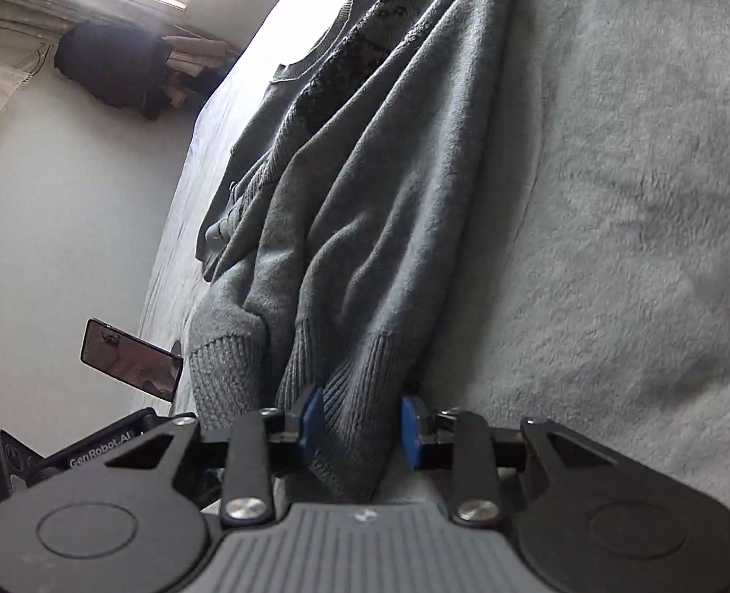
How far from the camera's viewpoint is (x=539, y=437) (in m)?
0.08

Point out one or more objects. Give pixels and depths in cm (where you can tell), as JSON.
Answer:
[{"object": "ribbed hem", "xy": [355, 399]}, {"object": "smartphone", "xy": [132, 359], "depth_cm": 48.8}, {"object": "sweater", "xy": [360, 187], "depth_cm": 18.2}, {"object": "black case", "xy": [68, 457]}]

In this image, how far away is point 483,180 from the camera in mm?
143

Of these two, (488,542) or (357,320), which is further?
(357,320)

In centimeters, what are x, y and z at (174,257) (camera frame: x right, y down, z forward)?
(-46.1, -9.6, 87.8)

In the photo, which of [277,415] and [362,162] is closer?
[277,415]

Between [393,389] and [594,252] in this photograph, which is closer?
[594,252]

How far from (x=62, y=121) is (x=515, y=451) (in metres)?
2.70

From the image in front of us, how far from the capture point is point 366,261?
16.1 cm

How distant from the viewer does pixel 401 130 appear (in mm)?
170

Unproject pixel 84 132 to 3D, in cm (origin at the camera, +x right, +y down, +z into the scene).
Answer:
(-168.8, -99.0, 178.3)

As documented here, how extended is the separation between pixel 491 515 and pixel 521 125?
0.13 meters

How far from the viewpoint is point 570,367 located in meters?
0.10

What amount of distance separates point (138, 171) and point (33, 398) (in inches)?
55.59

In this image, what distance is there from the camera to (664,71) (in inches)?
3.34

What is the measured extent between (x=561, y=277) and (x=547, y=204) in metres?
0.03

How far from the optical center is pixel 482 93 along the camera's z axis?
142mm

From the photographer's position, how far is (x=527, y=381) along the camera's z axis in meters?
0.11
